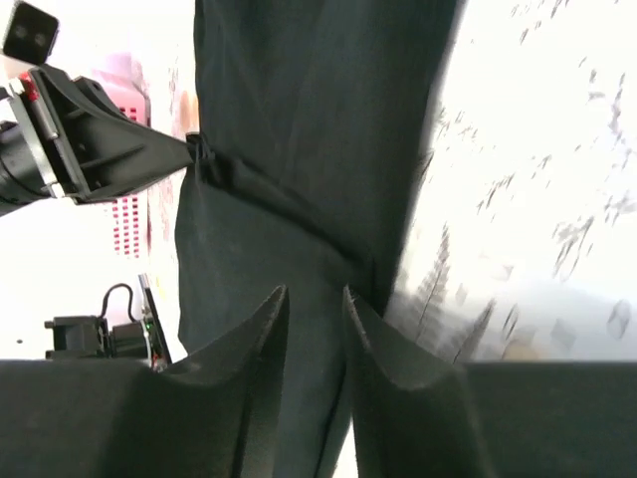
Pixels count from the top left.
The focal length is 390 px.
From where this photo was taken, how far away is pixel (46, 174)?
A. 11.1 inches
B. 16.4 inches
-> A. 11.1 inches
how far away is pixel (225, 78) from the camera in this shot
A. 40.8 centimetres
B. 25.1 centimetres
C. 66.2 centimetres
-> B. 25.1 centimetres
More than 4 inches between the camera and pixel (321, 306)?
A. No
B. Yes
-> B. Yes
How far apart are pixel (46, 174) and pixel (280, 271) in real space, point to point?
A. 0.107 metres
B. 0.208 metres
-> B. 0.208 metres
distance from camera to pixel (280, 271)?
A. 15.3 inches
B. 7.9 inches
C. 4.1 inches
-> B. 7.9 inches
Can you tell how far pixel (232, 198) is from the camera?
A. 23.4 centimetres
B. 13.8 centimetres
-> A. 23.4 centimetres
